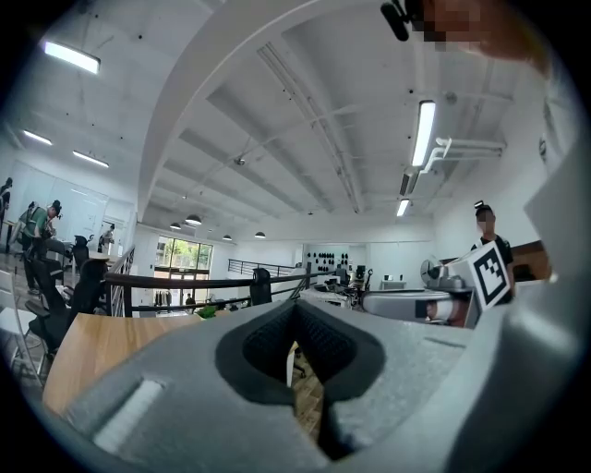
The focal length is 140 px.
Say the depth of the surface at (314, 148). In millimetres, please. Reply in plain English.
From the lens, the surface at (314, 148) is about 2738 millimetres away.
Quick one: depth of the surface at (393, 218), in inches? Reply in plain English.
Measured from the camera, the surface at (393, 218) is 190.0 inches away.
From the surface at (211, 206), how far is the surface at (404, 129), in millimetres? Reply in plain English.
The distance from the surface at (211, 206) to the surface at (404, 129) is 6732 millimetres.
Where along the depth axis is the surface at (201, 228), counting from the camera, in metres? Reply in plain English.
The surface at (201, 228) has a depth from the camera of 6.316 metres.
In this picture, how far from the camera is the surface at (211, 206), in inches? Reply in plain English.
The camera sees the surface at (211, 206) at a depth of 215.6 inches.
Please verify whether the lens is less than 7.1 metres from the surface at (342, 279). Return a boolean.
True
